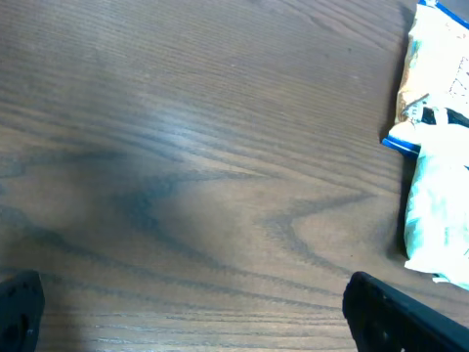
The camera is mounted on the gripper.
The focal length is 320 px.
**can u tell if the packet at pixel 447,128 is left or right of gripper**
Right.

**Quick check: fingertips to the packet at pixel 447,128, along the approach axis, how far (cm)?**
About 21.1 centimetres.

